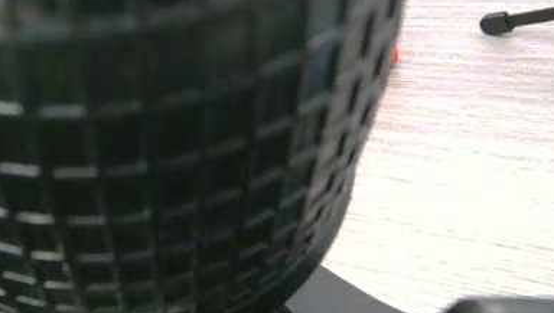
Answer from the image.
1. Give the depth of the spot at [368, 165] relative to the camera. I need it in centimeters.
About 44.5cm from the camera.
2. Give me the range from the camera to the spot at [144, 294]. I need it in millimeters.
It's 62mm away.
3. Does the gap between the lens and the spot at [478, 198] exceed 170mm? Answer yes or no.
yes
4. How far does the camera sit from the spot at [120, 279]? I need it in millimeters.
59mm.
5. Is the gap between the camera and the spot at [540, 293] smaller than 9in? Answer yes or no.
no
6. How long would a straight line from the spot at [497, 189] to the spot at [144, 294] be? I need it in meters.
The distance is about 0.381m.
